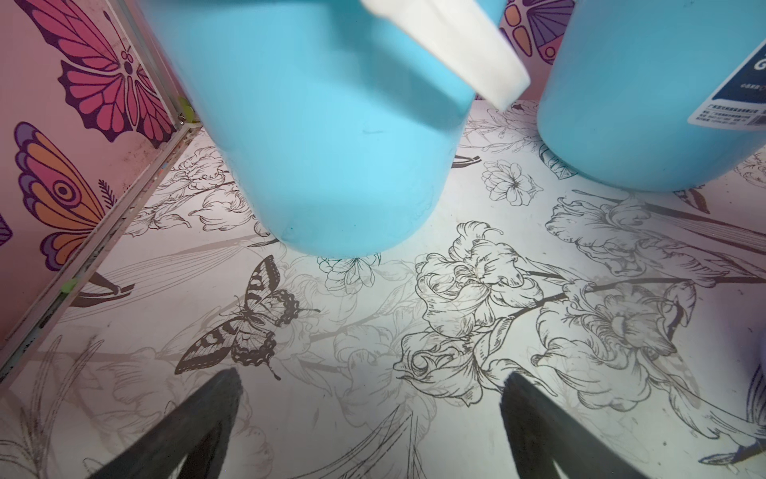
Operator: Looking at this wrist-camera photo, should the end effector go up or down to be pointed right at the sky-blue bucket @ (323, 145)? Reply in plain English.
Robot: Move up in the image.
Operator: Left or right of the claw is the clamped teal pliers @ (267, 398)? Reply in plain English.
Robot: The camera can't see the clamped teal pliers from here.
